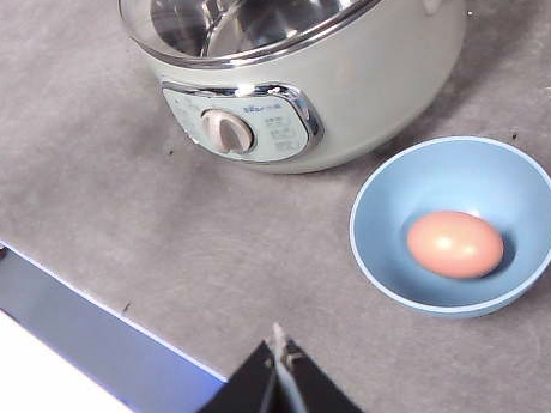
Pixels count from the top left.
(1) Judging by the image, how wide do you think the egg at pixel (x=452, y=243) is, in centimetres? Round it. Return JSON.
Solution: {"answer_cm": 6}
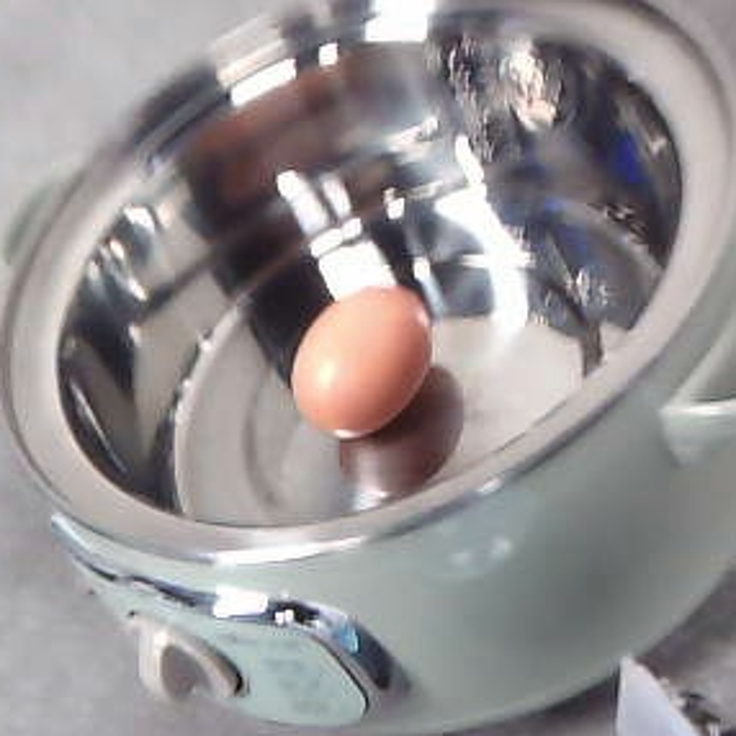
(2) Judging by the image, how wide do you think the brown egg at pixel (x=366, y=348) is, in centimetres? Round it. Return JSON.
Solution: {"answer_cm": 6}
